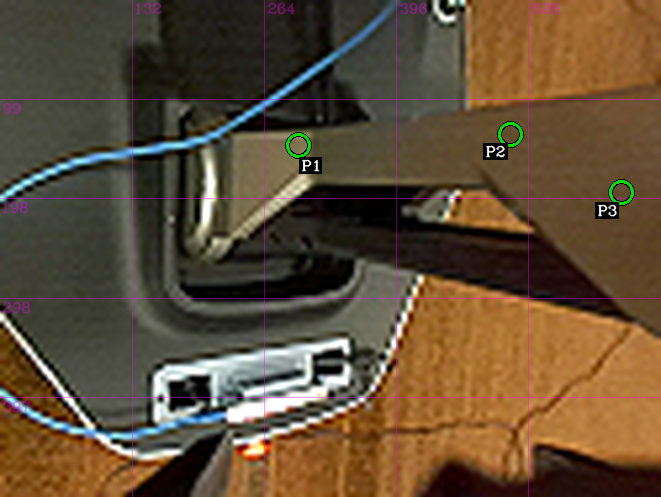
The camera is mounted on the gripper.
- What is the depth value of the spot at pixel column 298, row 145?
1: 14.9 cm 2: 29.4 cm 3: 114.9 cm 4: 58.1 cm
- 2
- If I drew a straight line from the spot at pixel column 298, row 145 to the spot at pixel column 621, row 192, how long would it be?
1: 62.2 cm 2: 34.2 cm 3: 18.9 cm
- 3
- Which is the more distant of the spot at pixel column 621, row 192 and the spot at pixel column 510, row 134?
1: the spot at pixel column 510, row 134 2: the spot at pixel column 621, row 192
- 1
